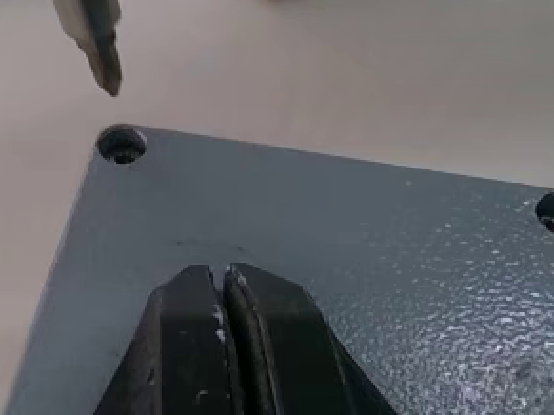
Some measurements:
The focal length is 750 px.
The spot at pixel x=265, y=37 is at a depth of 21.9 centimetres.
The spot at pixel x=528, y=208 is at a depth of 11.9 centimetres.
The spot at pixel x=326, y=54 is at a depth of 21.8 centimetres.
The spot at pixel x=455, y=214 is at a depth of 11.8 centimetres.
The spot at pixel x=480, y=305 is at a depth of 10.8 centimetres.
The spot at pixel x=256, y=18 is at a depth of 22.3 centimetres.
